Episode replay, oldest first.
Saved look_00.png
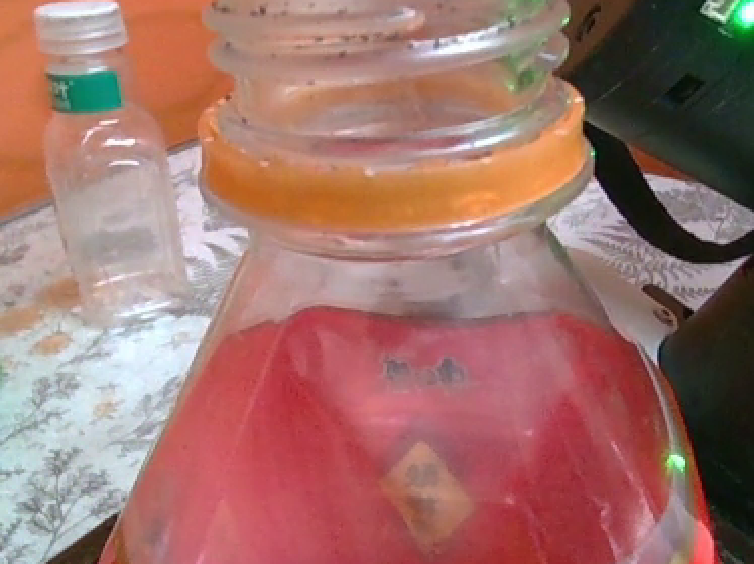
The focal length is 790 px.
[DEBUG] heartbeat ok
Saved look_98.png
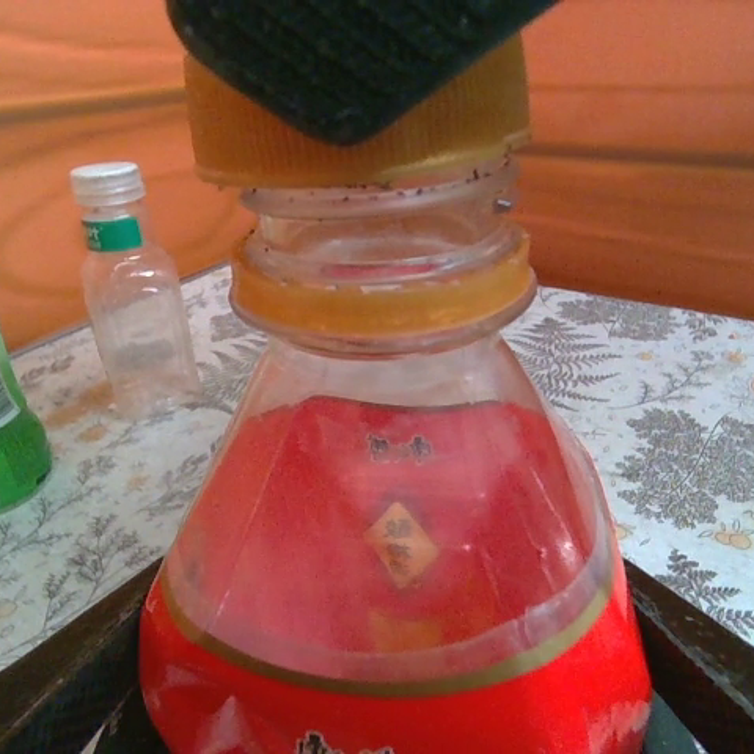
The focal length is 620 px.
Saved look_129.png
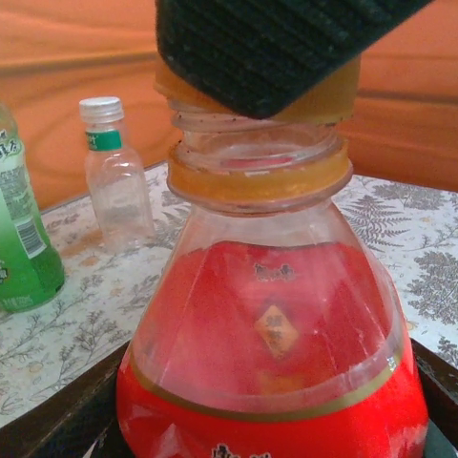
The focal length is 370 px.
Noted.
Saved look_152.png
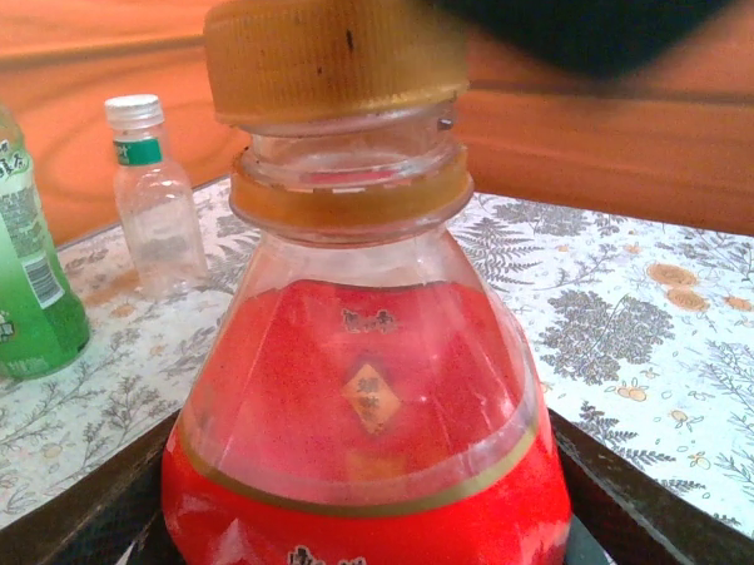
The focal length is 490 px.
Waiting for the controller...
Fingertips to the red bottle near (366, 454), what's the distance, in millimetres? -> 34 millimetres.
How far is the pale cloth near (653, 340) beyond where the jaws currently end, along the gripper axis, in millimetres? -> 221 millimetres.
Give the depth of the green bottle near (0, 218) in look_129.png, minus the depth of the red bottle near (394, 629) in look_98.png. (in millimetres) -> 234 millimetres.
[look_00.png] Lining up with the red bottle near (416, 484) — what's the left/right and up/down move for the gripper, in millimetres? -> Right by 0 millimetres and up by 28 millimetres.
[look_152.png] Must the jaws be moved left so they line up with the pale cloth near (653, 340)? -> Nope.
